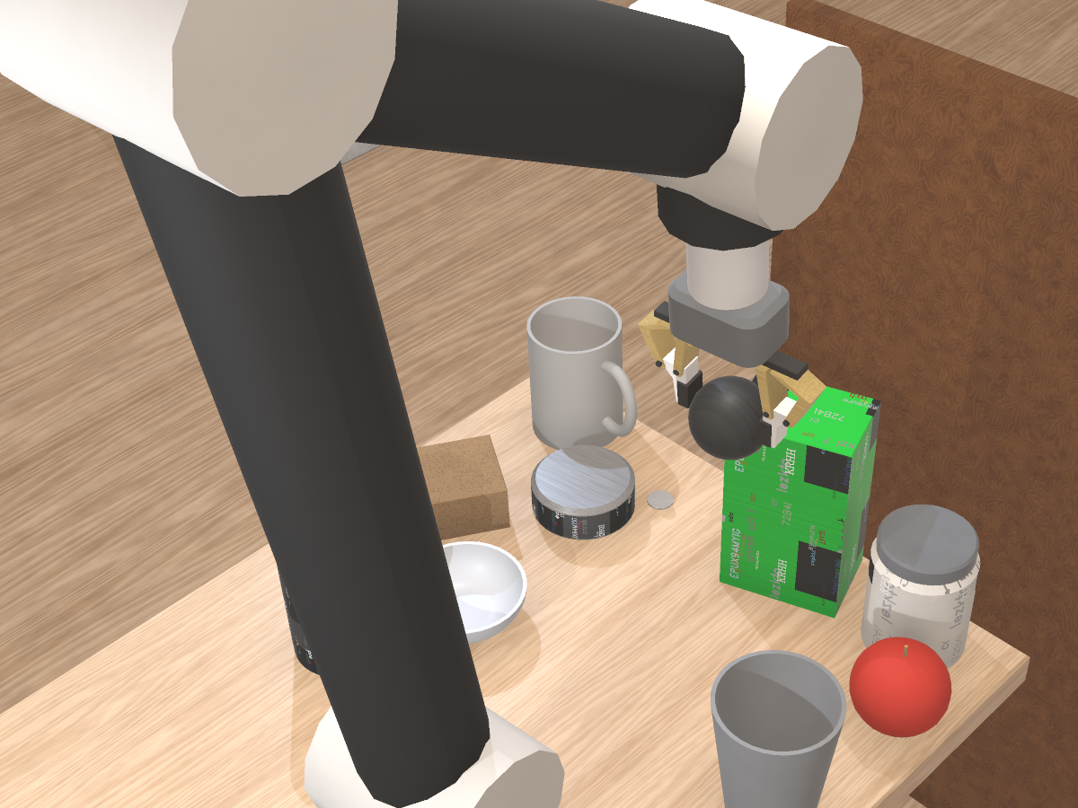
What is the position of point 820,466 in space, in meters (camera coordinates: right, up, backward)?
(0.199, -0.044, -1.147)

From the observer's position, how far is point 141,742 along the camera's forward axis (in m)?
1.17

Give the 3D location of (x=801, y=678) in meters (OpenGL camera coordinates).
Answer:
(0.173, -0.181, -1.068)

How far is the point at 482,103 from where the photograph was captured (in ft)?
2.26

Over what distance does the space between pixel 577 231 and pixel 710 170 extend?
210.8 centimetres

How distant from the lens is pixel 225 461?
252.2cm

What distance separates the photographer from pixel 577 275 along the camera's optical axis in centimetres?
286.9

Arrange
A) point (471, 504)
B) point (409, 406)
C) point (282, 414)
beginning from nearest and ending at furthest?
point (282, 414)
point (471, 504)
point (409, 406)

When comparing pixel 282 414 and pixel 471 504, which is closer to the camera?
pixel 282 414

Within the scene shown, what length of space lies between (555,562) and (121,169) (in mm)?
2178

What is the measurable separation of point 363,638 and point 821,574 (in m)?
0.50

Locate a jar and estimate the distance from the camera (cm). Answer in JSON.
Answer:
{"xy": [922, 580], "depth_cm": 112.5}

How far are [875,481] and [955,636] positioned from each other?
0.60 m

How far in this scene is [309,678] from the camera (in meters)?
1.21

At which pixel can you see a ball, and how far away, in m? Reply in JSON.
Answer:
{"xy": [727, 417], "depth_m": 1.064}

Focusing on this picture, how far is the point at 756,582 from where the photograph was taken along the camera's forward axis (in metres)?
1.25

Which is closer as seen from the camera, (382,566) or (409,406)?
(382,566)

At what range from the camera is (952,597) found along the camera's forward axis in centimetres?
113.2

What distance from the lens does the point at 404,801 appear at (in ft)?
3.01
